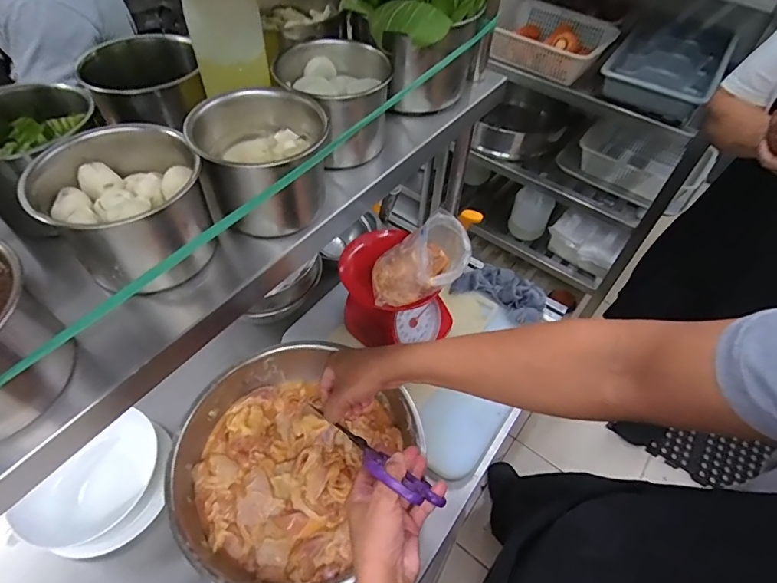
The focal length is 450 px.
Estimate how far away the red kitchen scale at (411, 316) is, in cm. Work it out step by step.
Edges: (395, 228), (395, 344)
True span ≈ 19.4 cm
Span in pixels = 344 - 228 = 116 px
Depth = focal length · true span / span in pixels = 450 · 19.4 / 116 = 75.3 cm
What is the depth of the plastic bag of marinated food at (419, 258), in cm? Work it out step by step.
Edges: (374, 301), (481, 217)
True span ≈ 21.0 cm
Span in pixels = √((481 - 374)² + (301 - 217)²) = 136 px
Depth = focal length · true span / span in pixels = 450 · 21.0 / 136 = 69.5 cm
